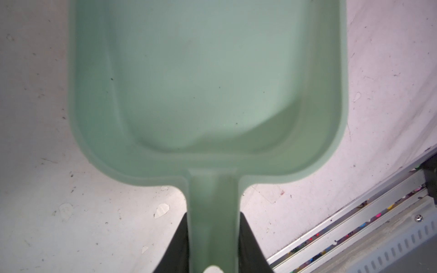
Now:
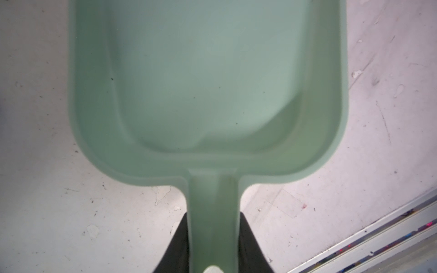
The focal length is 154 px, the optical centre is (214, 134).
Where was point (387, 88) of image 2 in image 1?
[349, 94]
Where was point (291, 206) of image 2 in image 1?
[271, 192]
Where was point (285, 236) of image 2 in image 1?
[264, 223]
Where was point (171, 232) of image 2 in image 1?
[155, 214]
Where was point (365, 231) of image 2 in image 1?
[331, 219]
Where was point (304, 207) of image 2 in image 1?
[282, 193]
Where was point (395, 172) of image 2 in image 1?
[354, 165]
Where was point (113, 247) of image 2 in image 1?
[87, 231]
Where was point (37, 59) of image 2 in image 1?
[38, 15]
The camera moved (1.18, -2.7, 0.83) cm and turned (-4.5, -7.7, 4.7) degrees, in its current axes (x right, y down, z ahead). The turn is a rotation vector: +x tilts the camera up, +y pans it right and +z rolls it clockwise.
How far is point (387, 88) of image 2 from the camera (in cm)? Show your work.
In image 1: (349, 94)
Lens distortion: small
Corrected for the turn = (349, 94) rotated by (4.5, 7.7, -4.7) degrees = (391, 60)
Disparity in y = 60 - 88 = -28 px
Pixels from centre = 60 - 134 = -74 px
Depth = (focal length · move down - pixels from centre · move ahead) / disparity = (154 · (-2.7) - (-74) · 0.83) / (-28) = (-415.8 - (-61.42)) / (-28) = -354.38 / (-28) = 12.7 cm
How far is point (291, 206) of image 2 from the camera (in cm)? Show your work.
In image 1: (271, 192)
Lens distortion: small, but non-square pixels can throw off triangulation
Depth ≈ 15.2 cm
